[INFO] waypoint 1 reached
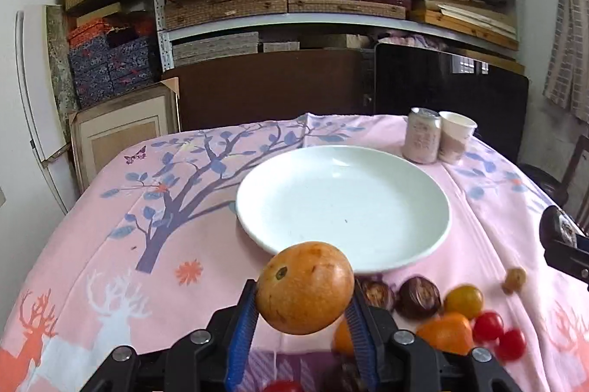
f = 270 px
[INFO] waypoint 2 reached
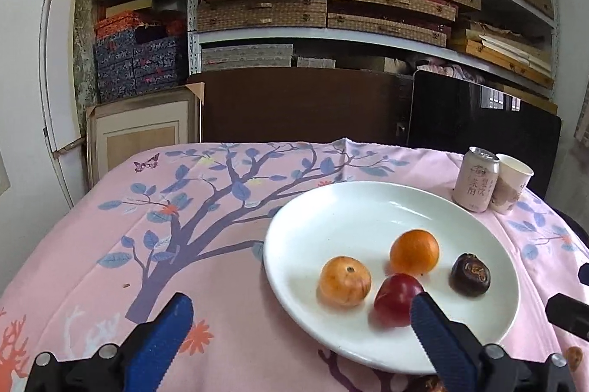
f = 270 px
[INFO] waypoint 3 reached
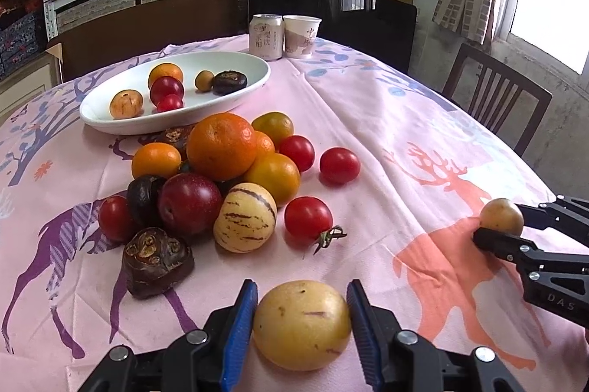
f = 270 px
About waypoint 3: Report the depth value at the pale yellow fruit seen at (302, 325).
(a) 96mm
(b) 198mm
a
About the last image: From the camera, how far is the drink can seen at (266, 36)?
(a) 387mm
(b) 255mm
a
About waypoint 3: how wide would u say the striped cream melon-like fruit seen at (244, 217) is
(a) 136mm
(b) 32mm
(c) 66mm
b
